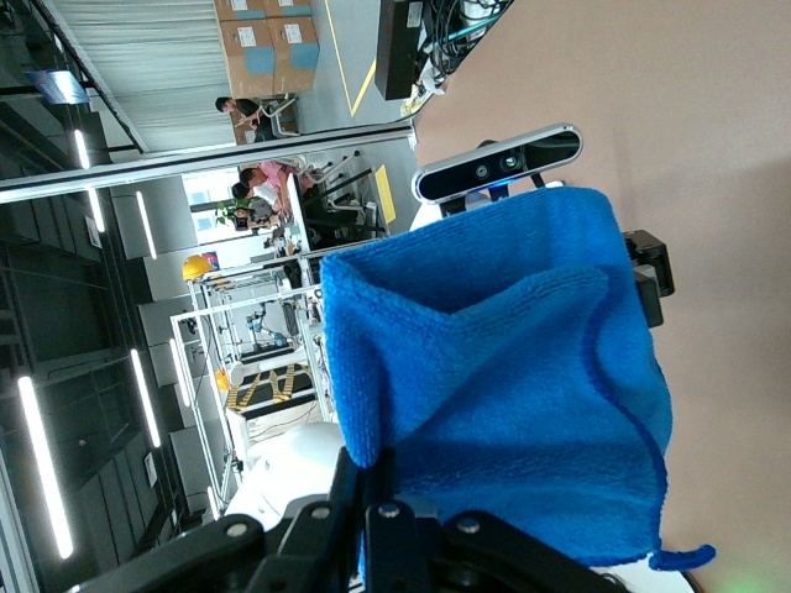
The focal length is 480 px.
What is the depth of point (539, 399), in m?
0.151
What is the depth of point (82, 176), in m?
1.096
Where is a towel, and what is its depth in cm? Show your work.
Pixel: (519, 372)
Edge pixels: (350, 454), (659, 366)
Apparent size = √((659 − 350)² + (454 − 366)²) = 321 px
Physical size ≈ 10.4 cm
Distance = focal length × physical size ÷ apparent size = 480 × 10.4 ÷ 321 = 15.6 cm
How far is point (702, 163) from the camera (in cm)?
55.8
